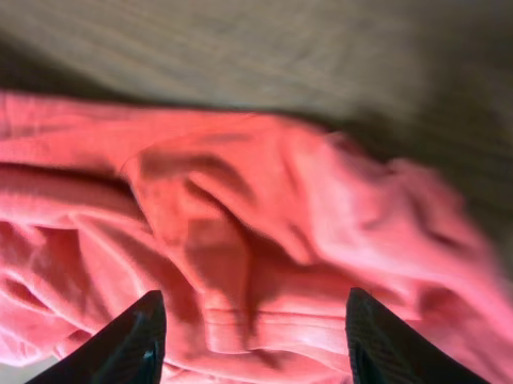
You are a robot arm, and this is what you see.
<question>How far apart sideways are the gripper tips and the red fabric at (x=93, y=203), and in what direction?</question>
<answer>The arm's lateral step to align the jaws with the red fabric at (x=93, y=203) is 9.4 cm left.</answer>
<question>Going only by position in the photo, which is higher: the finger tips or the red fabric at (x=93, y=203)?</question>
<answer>In the photo, the red fabric at (x=93, y=203) appears higher than the finger tips.</answer>
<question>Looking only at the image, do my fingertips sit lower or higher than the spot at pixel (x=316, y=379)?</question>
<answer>The fingertips are higher in the image.</answer>
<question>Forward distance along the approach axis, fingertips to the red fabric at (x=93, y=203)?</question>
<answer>The forward distance from the fingertips along the gripper's pointing direction to the red fabric at (x=93, y=203) is 10.8 cm.</answer>
